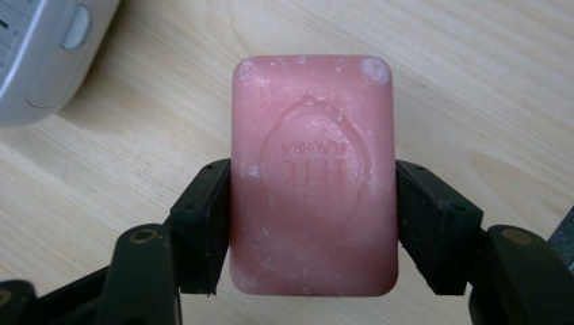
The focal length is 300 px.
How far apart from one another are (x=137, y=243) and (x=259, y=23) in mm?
138

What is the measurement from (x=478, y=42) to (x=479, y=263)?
13.4 cm

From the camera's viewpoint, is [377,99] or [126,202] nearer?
[377,99]

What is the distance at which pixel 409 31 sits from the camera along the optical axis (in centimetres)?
15.7

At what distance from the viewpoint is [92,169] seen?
178 mm

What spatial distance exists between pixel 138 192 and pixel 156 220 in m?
0.019

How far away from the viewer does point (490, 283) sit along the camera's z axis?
0.063 meters

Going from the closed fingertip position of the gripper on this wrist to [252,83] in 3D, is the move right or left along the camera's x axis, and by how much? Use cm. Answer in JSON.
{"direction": "left", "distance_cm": 1.9}

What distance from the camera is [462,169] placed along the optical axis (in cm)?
15.8

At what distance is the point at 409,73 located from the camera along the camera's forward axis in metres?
0.158

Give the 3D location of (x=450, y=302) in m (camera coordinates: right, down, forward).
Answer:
(0.092, 0.079, 0.163)

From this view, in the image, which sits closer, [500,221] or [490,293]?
[490,293]

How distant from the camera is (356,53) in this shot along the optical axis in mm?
160

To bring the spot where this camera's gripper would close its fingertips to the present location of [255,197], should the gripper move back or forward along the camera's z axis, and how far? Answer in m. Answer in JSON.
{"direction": "back", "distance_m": 0.025}

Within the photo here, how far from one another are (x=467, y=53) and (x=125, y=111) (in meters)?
0.195

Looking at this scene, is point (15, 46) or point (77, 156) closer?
point (15, 46)

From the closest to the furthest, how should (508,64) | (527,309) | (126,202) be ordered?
(527,309)
(508,64)
(126,202)

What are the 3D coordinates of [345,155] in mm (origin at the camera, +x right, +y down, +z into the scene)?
(17, -2, 87)

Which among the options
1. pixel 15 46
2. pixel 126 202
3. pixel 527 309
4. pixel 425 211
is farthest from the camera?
pixel 126 202

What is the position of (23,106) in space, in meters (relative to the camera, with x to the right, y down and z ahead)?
(-0.112, -0.024, 0.125)

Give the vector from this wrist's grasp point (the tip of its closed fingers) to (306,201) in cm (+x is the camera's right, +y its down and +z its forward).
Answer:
(-0.3, 0.5, -2.6)

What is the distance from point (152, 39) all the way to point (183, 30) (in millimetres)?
19

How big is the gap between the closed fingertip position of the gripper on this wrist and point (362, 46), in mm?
90

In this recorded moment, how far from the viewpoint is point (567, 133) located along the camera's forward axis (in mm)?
152

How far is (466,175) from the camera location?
158mm

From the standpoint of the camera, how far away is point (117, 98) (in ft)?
0.571

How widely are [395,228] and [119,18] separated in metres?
0.186
